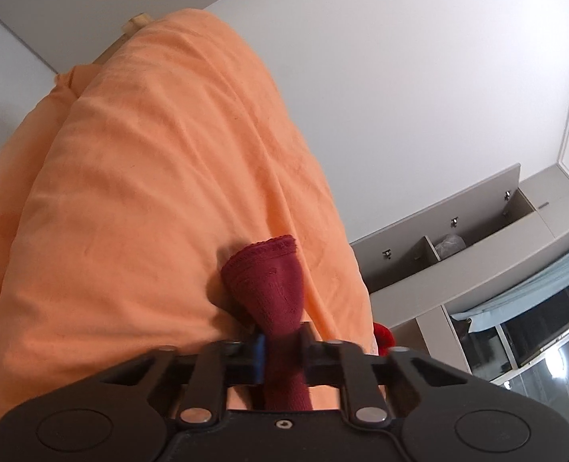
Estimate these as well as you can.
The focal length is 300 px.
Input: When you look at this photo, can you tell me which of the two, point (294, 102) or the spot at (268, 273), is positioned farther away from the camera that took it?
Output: point (294, 102)
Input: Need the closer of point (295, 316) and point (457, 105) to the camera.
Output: point (295, 316)
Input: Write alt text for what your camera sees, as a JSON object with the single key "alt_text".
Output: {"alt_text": "A tilted view from a gripper camera of a dark red knitted fabric item against a large orange cushion-like object, with a white wall, an open cabinet and a window behind."}
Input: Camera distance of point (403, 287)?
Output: 1.83 meters
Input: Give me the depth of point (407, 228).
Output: 1.92 meters
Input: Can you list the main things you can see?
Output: I can see a dark red fabric item, a large puffy fabric item, my black gripper, a pale wall, an open cabinet and a window with a light-coloured curtain.
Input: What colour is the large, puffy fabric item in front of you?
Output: The large, puffy fabric item is orange.
